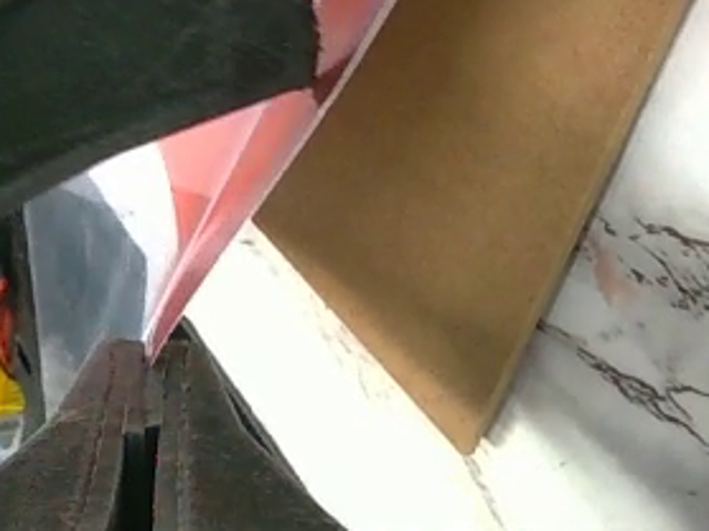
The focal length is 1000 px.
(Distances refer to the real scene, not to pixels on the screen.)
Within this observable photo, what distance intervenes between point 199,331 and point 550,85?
131mm

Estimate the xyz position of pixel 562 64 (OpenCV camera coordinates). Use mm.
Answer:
(31, -30, 155)

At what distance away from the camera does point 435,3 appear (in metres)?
0.175

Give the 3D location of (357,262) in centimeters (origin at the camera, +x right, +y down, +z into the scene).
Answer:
(0.0, -0.1, 20.1)

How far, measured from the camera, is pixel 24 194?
110 mm

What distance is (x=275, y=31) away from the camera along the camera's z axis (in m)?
0.118

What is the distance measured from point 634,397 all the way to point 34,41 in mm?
100

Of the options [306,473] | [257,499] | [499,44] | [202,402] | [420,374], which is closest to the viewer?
[257,499]

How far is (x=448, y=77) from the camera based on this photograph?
0.572 ft

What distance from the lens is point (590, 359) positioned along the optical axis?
0.523 feet

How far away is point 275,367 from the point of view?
9.08 inches

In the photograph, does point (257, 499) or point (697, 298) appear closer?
point (257, 499)

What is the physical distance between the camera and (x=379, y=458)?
20.4cm

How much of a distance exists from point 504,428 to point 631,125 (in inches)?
2.23

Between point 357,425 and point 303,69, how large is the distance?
0.103m

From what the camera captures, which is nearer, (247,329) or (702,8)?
(702,8)

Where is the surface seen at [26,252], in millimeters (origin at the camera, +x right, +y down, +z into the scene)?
(-117, -4, 344)

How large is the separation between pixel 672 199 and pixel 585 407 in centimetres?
3.6

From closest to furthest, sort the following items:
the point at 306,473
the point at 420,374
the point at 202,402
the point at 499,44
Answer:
the point at 202,402 < the point at 499,44 < the point at 420,374 < the point at 306,473

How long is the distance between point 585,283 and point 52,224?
0.717ft

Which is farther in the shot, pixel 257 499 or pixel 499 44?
pixel 499 44

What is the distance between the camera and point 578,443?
6.44 inches

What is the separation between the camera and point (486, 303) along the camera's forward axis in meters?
0.174
